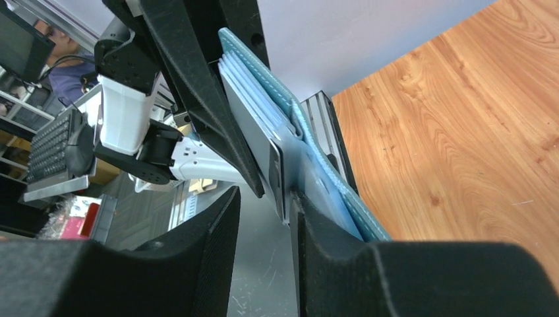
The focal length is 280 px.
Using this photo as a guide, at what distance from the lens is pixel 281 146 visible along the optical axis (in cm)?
11.4

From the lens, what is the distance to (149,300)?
0.155 ft

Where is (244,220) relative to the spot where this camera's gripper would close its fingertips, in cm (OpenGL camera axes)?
(-7.4, -13.6, -54.3)

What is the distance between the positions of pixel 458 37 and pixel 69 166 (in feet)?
2.554

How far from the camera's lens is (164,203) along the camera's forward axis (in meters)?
2.671

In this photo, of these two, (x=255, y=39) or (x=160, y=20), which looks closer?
(x=160, y=20)

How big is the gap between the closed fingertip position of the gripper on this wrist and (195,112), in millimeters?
78

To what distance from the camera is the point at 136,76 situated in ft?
0.932

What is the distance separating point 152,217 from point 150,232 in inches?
6.72

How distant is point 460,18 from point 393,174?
1.288 feet

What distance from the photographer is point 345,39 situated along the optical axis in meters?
0.637

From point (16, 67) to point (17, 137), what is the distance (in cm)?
410.7

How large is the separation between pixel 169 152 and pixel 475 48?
59.0 cm

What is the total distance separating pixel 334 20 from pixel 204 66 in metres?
0.533

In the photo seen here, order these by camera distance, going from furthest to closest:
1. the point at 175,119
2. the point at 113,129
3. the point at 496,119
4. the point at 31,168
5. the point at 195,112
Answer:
the point at 31,168
the point at 496,119
the point at 113,129
the point at 175,119
the point at 195,112

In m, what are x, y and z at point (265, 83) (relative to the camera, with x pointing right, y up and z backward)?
(-0.005, 0.033, -0.129)

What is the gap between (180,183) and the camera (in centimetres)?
96.2

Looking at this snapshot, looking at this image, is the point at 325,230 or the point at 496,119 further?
the point at 496,119

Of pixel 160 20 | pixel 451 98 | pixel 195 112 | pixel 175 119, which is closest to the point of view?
pixel 160 20

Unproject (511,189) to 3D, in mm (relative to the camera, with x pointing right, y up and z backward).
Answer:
(326, -45, -390)

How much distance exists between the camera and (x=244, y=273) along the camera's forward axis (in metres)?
0.610

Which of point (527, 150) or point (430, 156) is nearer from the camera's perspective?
point (527, 150)

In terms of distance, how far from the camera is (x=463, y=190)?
1.401 feet

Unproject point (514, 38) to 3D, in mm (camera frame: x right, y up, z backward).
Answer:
(415, 206, -491)

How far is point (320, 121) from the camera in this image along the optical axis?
2.278 ft

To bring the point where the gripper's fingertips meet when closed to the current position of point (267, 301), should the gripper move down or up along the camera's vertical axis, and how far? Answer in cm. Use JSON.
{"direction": "down", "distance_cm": 25.7}

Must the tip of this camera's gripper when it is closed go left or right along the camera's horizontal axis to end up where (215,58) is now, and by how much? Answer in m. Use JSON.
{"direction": "left", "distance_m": 0.029}
